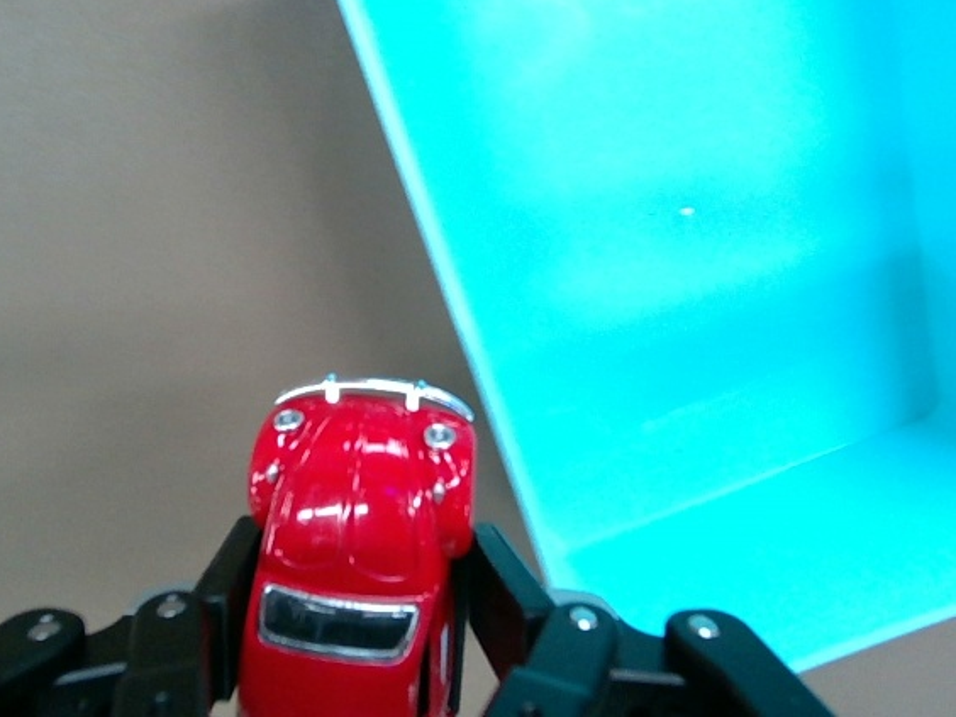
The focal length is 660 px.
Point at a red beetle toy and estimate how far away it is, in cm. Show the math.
Position in the image: (363, 463)
Edges: (261, 544), (461, 555)
Span in pixels = √((461 - 261)² + (555 - 544)²) = 200 px
Physical span ≈ 3.8 cm
Depth = focal length · physical span / span in pixels = 660 · 3.8 / 200 = 12.5 cm
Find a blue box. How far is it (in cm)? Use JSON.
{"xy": [668, 116], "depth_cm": 28.9}
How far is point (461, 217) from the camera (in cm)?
28.9
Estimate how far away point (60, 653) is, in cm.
10.3
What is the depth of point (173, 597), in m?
0.117
